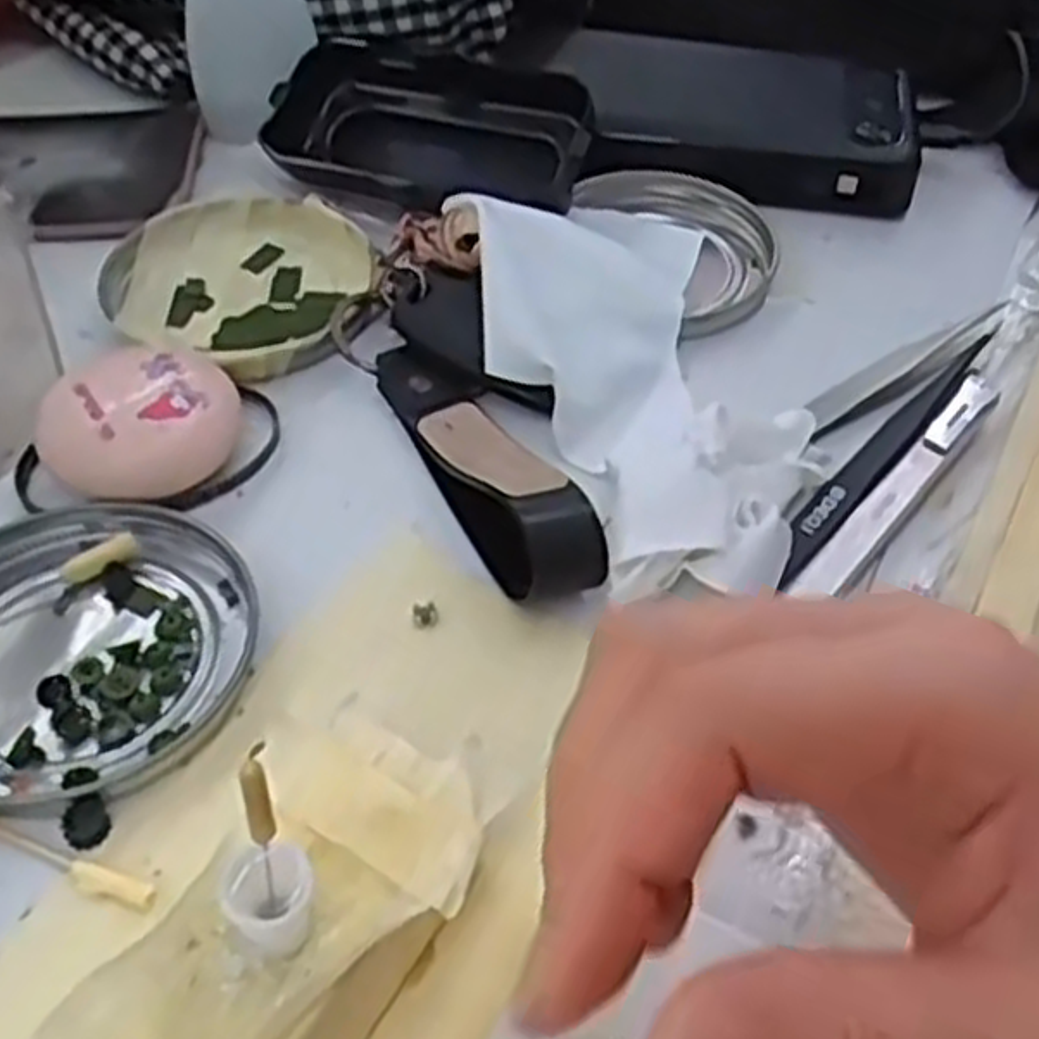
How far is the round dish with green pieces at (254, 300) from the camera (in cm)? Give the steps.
Endpoints: (98, 286), (376, 286)
Physical size ≈ 8.6 cm
Apparent size = 376 - 98 = 278 px
Focal length ≈ 1200 px
Distance from the camera = focal length · physical size / apparent size = 1200 · 8.6 / 278 = 37.1 cm
